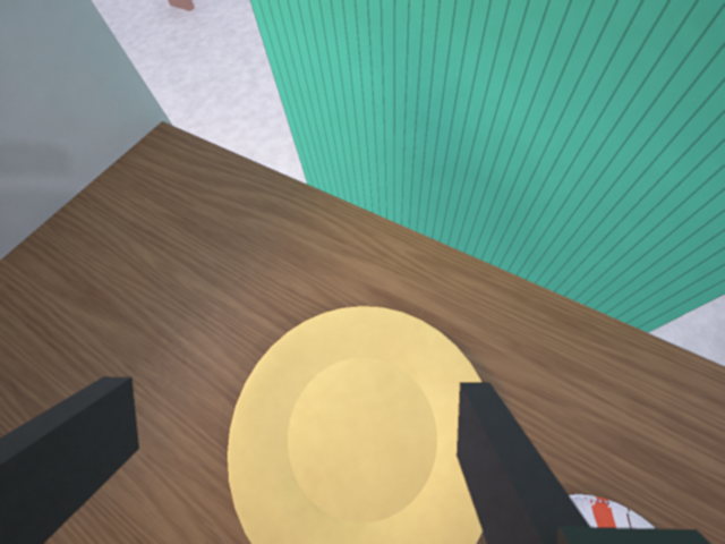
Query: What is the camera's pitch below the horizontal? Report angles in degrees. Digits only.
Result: 62
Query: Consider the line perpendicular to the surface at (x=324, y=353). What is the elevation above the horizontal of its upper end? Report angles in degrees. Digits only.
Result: 73
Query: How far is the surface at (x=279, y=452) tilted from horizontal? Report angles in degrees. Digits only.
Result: 18
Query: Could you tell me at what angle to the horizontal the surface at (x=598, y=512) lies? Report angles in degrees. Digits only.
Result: 15
